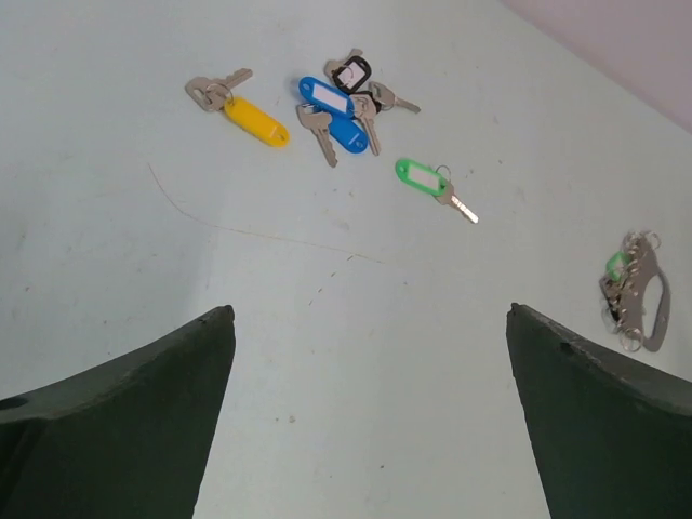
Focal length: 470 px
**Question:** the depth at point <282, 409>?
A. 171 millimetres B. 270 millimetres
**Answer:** B.

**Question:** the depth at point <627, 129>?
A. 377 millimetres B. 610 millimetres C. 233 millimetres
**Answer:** B.

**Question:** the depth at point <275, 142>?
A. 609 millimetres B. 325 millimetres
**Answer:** B.

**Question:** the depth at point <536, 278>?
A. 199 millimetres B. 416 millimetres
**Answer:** B.

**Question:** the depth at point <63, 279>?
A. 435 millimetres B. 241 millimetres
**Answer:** B.

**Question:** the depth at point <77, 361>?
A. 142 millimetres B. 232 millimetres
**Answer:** B.

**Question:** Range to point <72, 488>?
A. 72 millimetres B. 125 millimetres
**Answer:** A.

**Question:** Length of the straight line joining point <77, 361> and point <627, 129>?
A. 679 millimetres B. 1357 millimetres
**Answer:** A.

